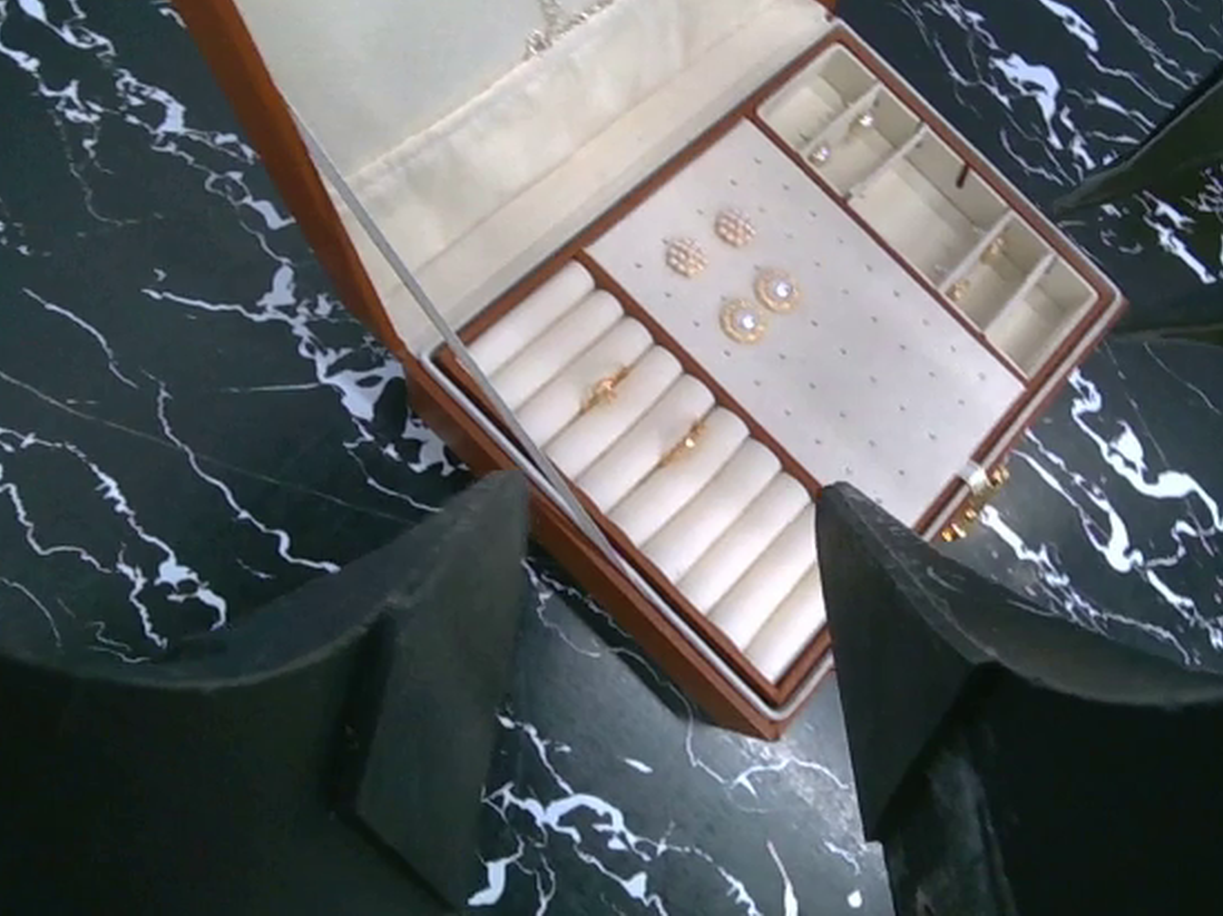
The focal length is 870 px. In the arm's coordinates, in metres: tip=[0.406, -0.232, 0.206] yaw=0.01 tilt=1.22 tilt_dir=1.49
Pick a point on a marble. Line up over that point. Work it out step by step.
Marble: at (192, 437)
Going straight down, the gripper lands at: (561, 607)
Gap right in the image ≈ -0.136 m
Gap up in the image ≈ 0.055 m
Image right, in the arm's axes = (cos(yaw), sin(yaw)) = (cos(0.01), sin(0.01)) = (1.000, 0.010)
Image up, in the arm's axes = (-sin(yaw), cos(yaw)) = (-0.010, 1.000)
Move = gap right × image right + gap up × image up = -0.136 × (1.000, 0.010) + 0.055 × (-0.010, 1.000) = (-0.137, 0.054) m
New position = tip + move = (0.406, -0.232) + (-0.137, 0.054) = (0.269, -0.178) m
Distance to move = √((-0.137)² + 0.054²) = 0.147 m
Lined up to begin with (within 0.02 m)? 0.147 ≥ 0.02, so no
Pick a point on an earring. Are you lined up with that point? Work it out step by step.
Earring: at (776, 290)
Going straight down, the gripper lands at: (561, 607)
Gap right in the image ≈ 0.064 m
Gap up in the image ≈ 0.106 m
Image right, in the arm's axes = (cos(yaw), sin(yaw)) = (cos(0.01), sin(0.01)) = (1.000, 0.010)
Image up, in the arm's axes = (-sin(yaw), cos(yaw)) = (-0.010, 1.000)
Move = gap right × image right + gap up × image up = 0.064 × (1.000, 0.010) + 0.106 × (-0.010, 1.000) = (0.063, 0.107) m
New position = tip + move = (0.406, -0.232) + (0.063, 0.107) = (0.469, -0.125) m
Distance to move = √(0.063² + 0.107²) = 0.124 m
Lined up (within 0.02 m)? 0.124 ≥ 0.02, so no
